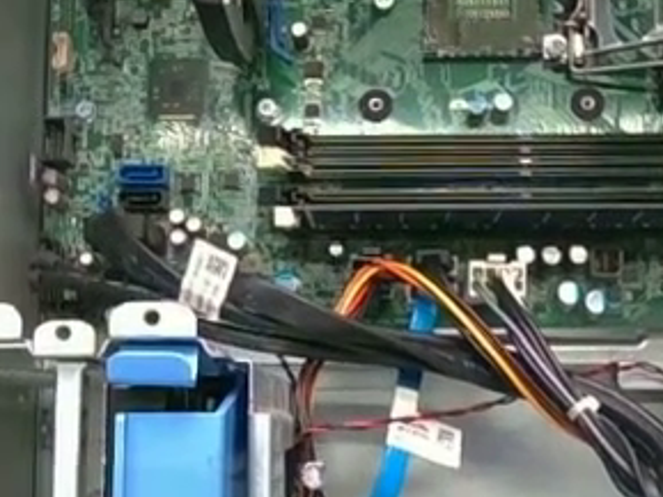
* **the spot at pixel [485, 214] observed depth:** 0.303 m
* **the spot at pixel [528, 177] observed depth:** 0.317 m
* **the spot at pixel [448, 388] observed depth:** 0.286 m
* **the spot at pixel [322, 450] observed depth:** 0.330 m
* **the spot at pixel [377, 395] observed depth:** 0.321 m
